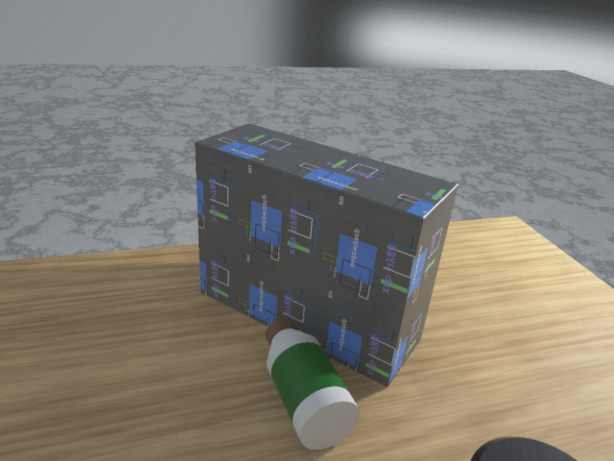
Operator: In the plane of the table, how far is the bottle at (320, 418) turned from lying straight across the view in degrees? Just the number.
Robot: 68
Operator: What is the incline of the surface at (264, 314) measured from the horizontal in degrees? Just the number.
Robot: 90
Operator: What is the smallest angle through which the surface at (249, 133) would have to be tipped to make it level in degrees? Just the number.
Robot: 0
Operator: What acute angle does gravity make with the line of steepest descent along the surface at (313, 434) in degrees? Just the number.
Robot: 0
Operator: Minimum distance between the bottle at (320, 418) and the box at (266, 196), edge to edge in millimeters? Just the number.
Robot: 9
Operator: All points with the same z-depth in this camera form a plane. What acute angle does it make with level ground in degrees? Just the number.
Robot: 60
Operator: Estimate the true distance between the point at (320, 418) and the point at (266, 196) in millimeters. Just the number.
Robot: 188
